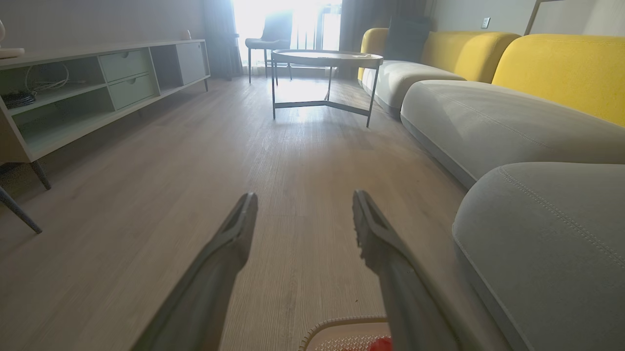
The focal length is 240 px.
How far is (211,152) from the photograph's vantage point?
52.83 inches

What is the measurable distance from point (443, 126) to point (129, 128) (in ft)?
6.471

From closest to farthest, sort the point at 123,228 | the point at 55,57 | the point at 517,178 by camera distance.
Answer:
the point at 517,178
the point at 123,228
the point at 55,57

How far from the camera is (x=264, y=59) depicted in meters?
3.414

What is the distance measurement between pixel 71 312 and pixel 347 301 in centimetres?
69.0

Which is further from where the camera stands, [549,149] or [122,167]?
[122,167]

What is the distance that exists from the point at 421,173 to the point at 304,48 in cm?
322.0

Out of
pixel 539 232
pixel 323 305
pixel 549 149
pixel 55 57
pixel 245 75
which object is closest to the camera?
pixel 539 232

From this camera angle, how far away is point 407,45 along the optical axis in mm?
2674

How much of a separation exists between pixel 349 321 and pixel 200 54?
8.575 feet

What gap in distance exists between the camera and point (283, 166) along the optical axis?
1.217 meters

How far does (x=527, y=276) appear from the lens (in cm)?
43.3

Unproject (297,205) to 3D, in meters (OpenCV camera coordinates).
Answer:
(-0.055, 0.154, 0.945)

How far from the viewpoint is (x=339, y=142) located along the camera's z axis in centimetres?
149.0

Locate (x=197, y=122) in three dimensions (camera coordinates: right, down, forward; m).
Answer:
(-0.833, -0.327, 1.752)

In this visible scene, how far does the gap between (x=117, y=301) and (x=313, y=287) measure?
0.503 metres

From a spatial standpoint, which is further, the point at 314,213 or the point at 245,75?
the point at 245,75

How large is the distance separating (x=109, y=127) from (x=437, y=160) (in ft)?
7.055

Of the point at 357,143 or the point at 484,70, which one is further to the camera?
the point at 484,70

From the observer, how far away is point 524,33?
176.3 cm

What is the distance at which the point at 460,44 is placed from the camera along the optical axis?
1991mm

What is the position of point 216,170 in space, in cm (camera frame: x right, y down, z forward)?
(-46.5, 1.6, 117.1)

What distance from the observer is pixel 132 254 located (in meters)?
0.720
